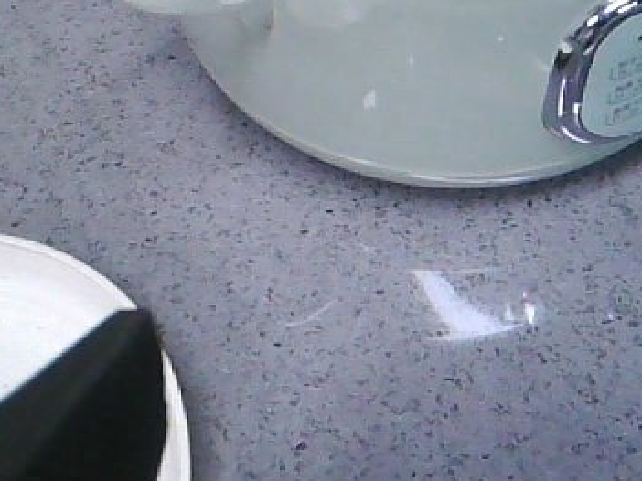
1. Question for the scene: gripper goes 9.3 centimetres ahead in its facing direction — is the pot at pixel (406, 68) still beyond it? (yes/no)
yes
